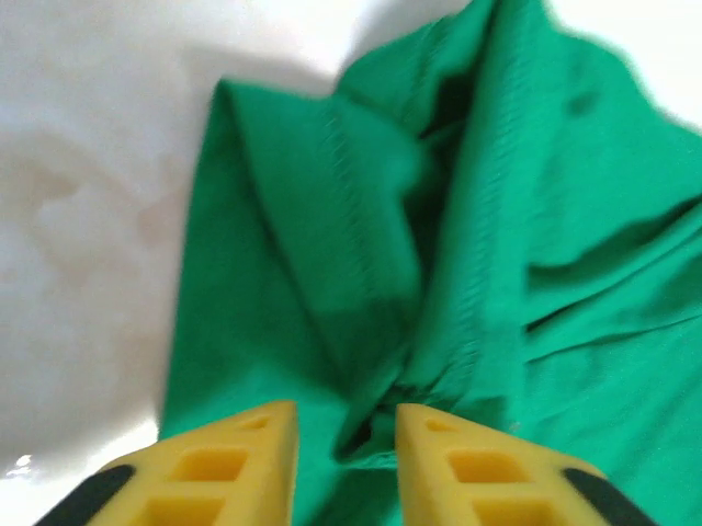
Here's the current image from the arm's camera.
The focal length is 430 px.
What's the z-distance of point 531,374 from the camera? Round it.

roughly 0.16 meters

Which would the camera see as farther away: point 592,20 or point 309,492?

point 592,20

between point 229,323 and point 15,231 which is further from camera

point 229,323

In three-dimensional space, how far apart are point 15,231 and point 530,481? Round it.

roughly 0.10 meters

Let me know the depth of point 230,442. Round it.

roughly 0.07 meters

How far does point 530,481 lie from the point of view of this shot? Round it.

roughly 0.06 meters

